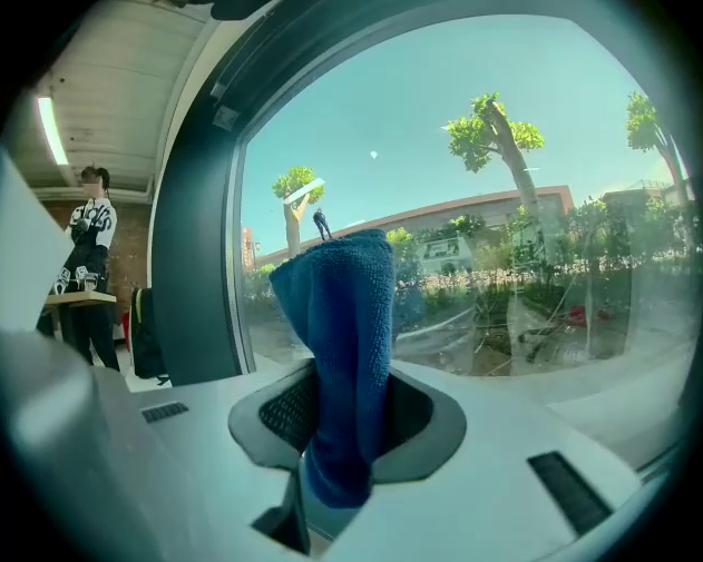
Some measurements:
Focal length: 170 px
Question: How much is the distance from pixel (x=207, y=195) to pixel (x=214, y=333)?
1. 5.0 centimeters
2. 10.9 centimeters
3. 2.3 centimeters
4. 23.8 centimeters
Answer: 4.

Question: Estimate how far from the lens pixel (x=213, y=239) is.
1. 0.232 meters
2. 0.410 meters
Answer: 1.

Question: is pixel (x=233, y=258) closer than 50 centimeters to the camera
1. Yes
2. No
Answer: 1.

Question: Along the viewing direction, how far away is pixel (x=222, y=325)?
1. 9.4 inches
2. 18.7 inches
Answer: 1.

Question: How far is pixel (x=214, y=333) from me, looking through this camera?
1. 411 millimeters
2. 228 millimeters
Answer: 2.

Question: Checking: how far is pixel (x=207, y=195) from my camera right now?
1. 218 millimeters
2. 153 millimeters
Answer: 1.

